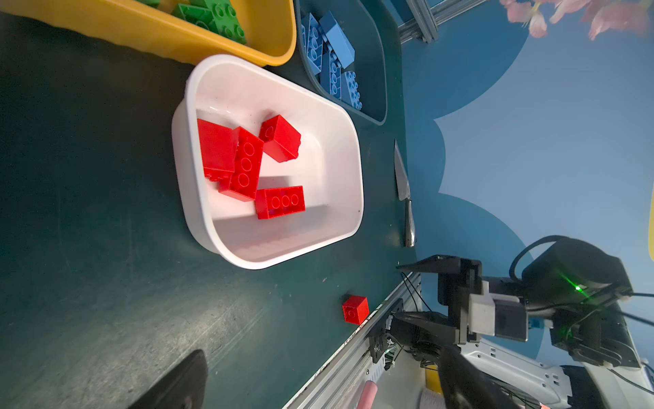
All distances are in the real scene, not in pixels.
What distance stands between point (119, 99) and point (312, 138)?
22.1 cm

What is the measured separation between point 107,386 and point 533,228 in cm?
87.4

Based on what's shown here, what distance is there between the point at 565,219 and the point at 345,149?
0.65 meters

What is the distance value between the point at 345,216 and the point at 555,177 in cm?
61.7

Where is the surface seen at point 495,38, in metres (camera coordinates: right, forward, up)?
(0.453, 0.601, 0.454)

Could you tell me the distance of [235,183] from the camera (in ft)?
0.74

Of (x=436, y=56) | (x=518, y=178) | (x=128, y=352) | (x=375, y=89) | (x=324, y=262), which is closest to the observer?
(x=128, y=352)

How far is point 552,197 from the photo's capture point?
597mm

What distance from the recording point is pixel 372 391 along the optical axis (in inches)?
17.92

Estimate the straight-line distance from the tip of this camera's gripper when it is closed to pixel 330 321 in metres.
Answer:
0.31

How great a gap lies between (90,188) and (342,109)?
0.26 metres

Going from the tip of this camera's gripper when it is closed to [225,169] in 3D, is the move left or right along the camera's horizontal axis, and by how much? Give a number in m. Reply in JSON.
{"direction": "left", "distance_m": 0.087}

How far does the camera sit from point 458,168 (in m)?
0.69

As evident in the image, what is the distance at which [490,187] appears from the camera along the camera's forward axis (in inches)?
26.08

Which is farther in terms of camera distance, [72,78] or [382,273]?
[382,273]

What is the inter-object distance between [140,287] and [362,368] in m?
0.43

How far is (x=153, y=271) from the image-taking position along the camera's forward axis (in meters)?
0.19

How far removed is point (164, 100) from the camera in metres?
0.20

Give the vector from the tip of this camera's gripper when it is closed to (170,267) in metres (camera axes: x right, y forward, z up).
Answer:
(-0.131, 0.106, 0.016)

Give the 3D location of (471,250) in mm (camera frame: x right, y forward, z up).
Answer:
(465, 717, -76)

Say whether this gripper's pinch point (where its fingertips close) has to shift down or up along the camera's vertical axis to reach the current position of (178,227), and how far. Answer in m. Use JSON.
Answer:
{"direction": "up", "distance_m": 0.049}

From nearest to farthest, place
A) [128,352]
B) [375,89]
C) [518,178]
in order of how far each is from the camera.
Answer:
[128,352] < [375,89] < [518,178]

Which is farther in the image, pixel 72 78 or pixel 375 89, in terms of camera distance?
pixel 375 89

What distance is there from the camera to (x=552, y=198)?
597mm

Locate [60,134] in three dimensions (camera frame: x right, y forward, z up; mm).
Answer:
(-172, 150, 56)

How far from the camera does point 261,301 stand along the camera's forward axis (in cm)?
27.6
